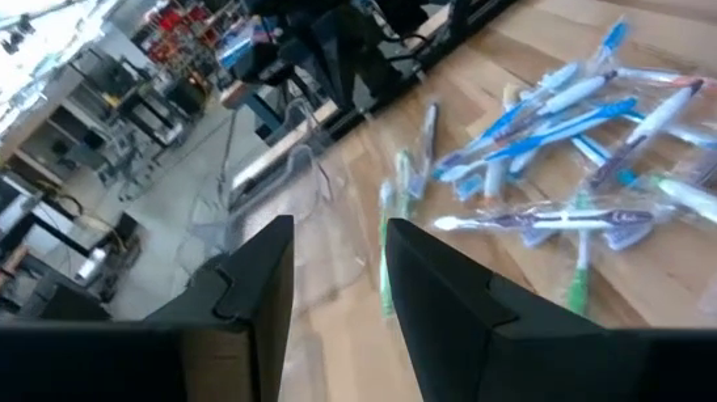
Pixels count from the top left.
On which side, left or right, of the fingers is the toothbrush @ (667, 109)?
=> Right
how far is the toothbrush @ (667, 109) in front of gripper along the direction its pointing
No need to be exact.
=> Around 24 centimeters
